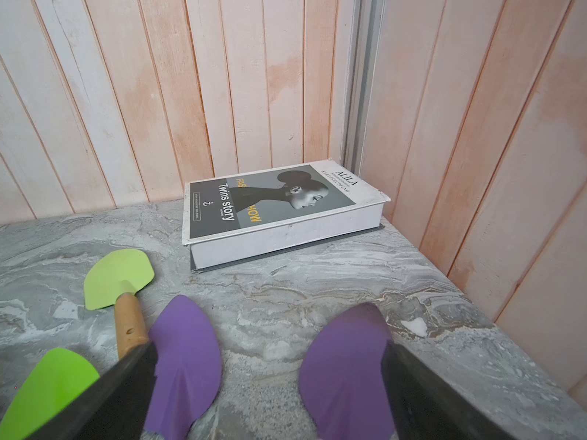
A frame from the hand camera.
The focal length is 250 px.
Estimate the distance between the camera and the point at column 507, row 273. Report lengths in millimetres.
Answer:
289
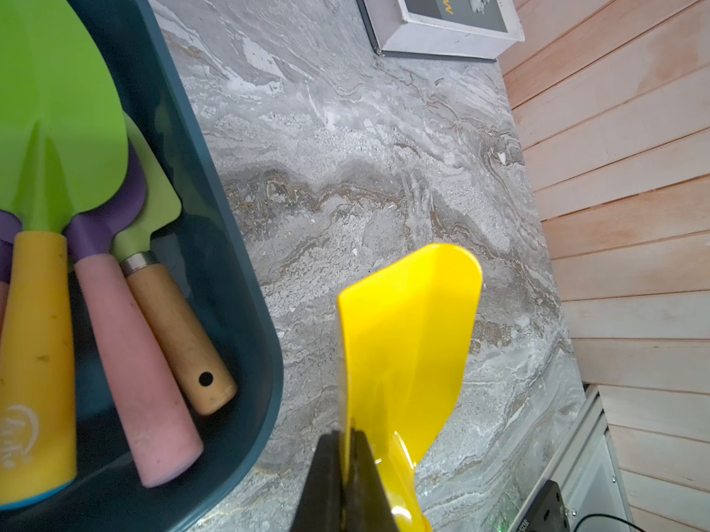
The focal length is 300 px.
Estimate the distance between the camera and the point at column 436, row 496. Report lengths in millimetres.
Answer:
282
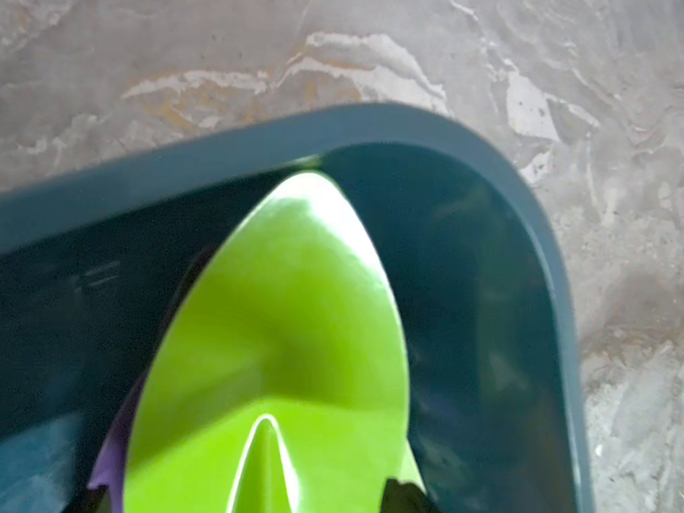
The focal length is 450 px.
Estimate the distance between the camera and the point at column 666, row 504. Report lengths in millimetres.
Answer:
304
